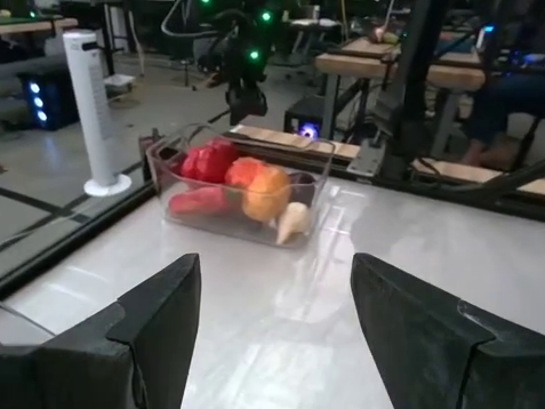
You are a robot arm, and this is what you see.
lens-to-spot at pixel column 299, row 251 distance ... 0.5 m.
closer: the spot at pixel column 22, row 26 or the spot at pixel column 421, row 299 ... The spot at pixel column 421, row 299.
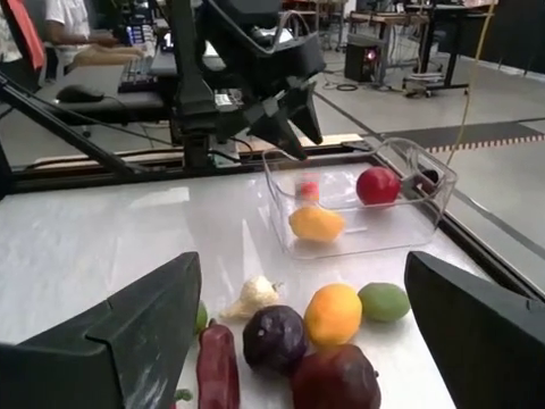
lens-to-spot at pixel column 391, row 292 distance ... 0.4 m.
closer: the spot at pixel column 333, row 272 or the spot at pixel column 157, row 390 ... The spot at pixel column 157, row 390.
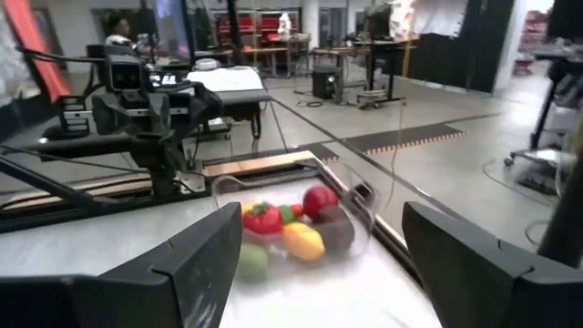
lens-to-spot at pixel column 270, row 124 distance ... 3.8 m.
closer: the spot at pixel column 542, row 111 or the spot at pixel column 455, row 216 ... The spot at pixel column 455, row 216.
